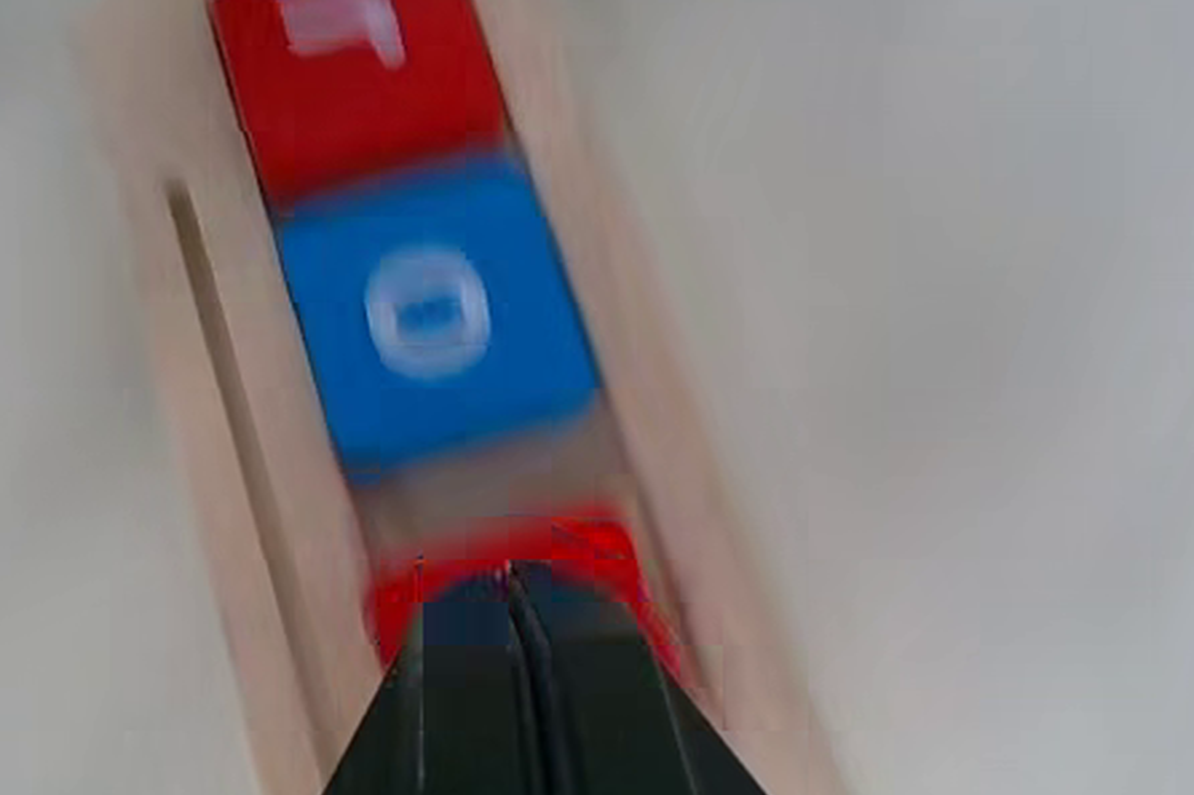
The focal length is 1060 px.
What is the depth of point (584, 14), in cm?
14.7
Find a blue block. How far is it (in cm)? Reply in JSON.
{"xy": [427, 282], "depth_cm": 13.1}
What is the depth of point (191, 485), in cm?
13.2
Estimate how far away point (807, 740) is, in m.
0.125
